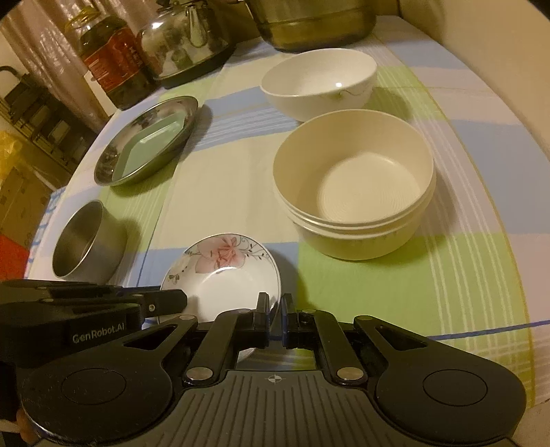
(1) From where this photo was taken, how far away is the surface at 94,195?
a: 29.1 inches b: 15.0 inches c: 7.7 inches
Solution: b
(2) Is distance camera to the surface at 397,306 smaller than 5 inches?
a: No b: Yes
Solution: a
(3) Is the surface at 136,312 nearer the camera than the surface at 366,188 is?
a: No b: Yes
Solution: b
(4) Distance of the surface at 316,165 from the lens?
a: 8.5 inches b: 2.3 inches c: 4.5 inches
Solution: a
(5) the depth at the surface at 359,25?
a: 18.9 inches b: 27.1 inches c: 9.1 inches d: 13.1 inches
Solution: d
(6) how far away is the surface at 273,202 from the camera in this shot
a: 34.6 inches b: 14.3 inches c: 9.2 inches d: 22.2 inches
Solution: c
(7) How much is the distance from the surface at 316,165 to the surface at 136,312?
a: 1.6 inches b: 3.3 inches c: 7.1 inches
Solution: c
